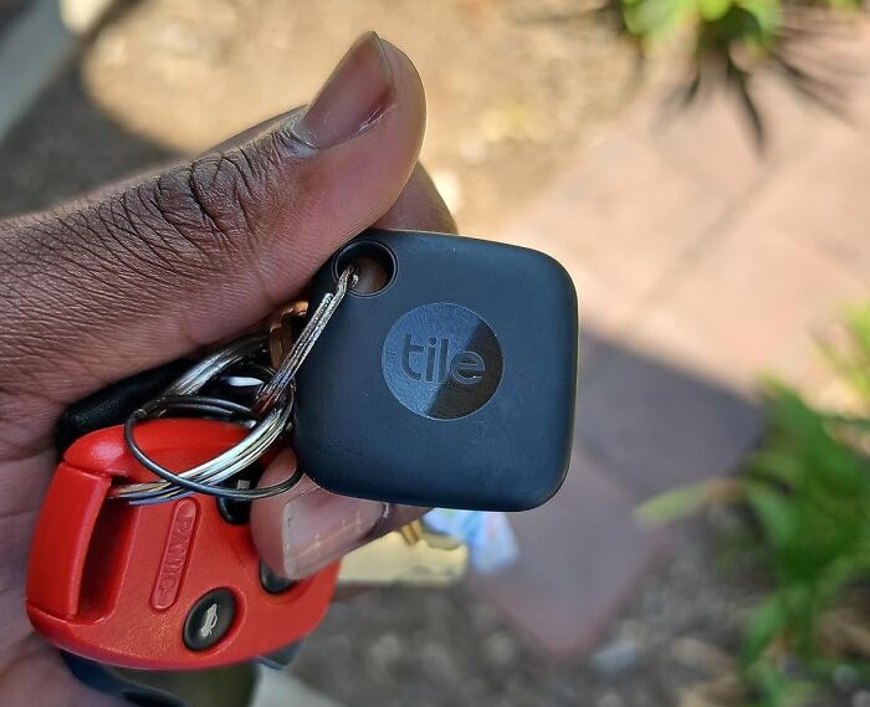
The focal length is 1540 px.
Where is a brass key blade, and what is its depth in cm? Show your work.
Location: (407, 559)
Endpoints: (342, 565), (467, 554)
Apparent size = √((467 − 342)² + (565 − 554)²) = 125 px
True size ≈ 2.2 cm
Distance from the camera = focal length × true size ÷ apparent size = 1540 × 2.2 ÷ 125 = 27.1 cm
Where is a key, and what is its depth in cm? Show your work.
Location: (158, 563)
Endpoints: (44, 503), (302, 635)
Apparent size = √((302 − 44)² + (635 − 503)²) = 290 px
True size ≈ 4.1 cm
Distance from the camera = focal length × true size ÷ apparent size = 1540 × 4.1 ÷ 290 = 21.8 cm
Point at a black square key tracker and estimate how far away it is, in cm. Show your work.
Location: (440, 374)
Endpoints: (321, 483), (562, 267)
Apparent size = √((562 − 321)² + (483 − 267)²) = 324 px
True size ≈ 4.5 cm
Distance from the camera = focal length × true size ÷ apparent size = 1540 × 4.5 ÷ 324 = 21.4 cm
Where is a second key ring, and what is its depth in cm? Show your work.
Location: (211, 467)
Endpoints: (119, 487), (286, 428)
Apparent size = √((286 − 119)² + (487 − 428)²) = 177 px
True size ≈ 2.4 cm
Distance from the camera = focal length × true size ÷ apparent size = 1540 × 2.4 ÷ 177 = 20.9 cm
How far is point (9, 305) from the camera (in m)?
0.230
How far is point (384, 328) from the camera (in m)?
0.214
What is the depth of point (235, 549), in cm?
23.1
